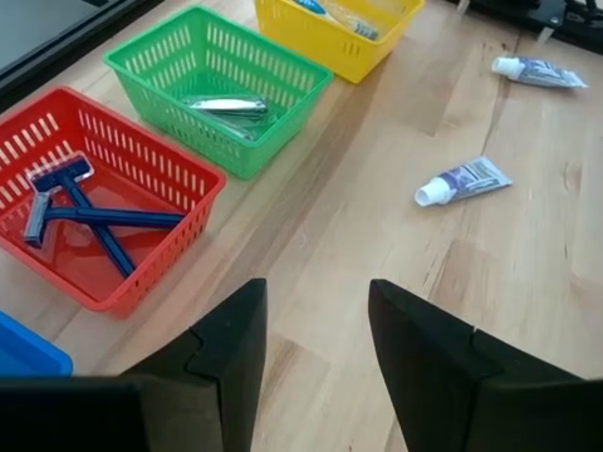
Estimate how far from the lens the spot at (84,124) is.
roughly 0.293 m
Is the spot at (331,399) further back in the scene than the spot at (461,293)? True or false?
false
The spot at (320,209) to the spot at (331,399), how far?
roughly 0.144 m
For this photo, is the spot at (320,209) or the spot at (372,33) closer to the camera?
the spot at (320,209)
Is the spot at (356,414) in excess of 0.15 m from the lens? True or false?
true
